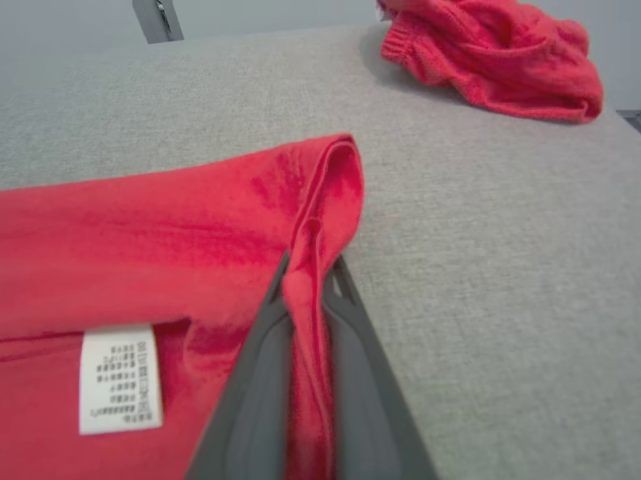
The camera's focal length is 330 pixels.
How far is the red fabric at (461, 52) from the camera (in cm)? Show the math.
True span ≈ 13.0 cm
Edge pixels: (383, 44), (594, 66)
Span in pixels = sqrt((594 - 383)^2 + (66 - 44)^2) = 212 px
Depth = focal length * true span / span in pixels = 330 * 13.0 / 212 = 20.2 cm
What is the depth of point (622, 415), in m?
0.10
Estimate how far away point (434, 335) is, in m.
0.12
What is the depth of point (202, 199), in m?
0.13
